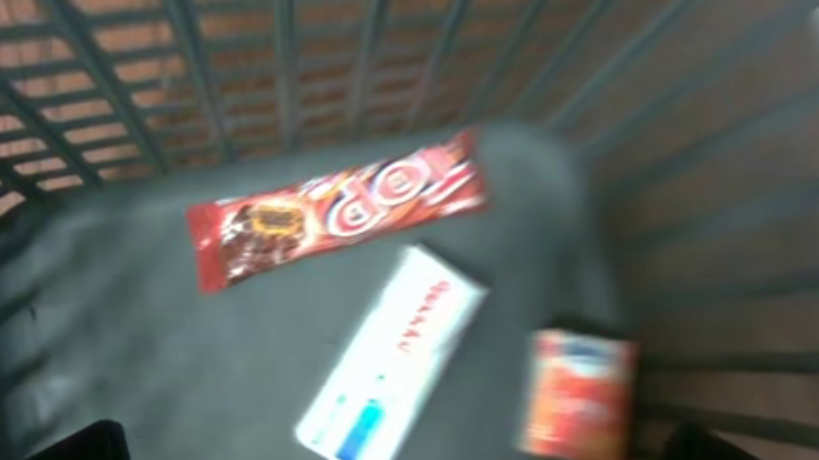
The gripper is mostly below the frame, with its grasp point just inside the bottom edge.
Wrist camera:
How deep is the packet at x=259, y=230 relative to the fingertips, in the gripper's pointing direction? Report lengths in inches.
I'd say 8.7in.
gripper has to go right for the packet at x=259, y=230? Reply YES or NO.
NO
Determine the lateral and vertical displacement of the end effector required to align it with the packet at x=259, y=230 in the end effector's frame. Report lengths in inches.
You'd move 2.9in to the left and 2.2in down.
